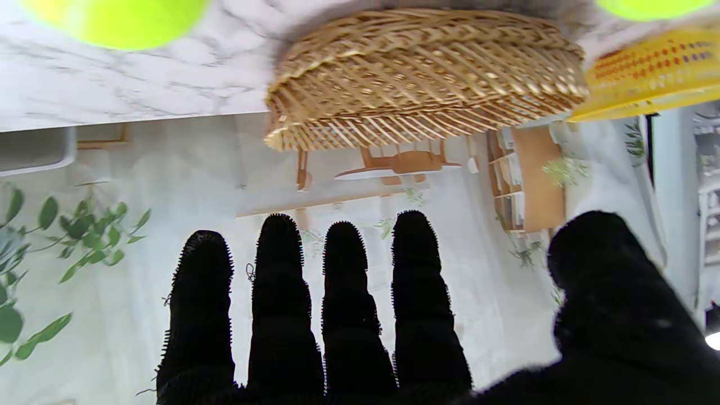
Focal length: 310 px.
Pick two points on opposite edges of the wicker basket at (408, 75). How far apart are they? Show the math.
Actual span ≈ 25.2 cm
Edge pixels: (269, 87), (582, 59)
Span in pixels = √((582 - 269)² + (87 - 59)²) = 314 px
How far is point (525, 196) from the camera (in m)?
1.007
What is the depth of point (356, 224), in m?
0.717
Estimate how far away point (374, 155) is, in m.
0.761
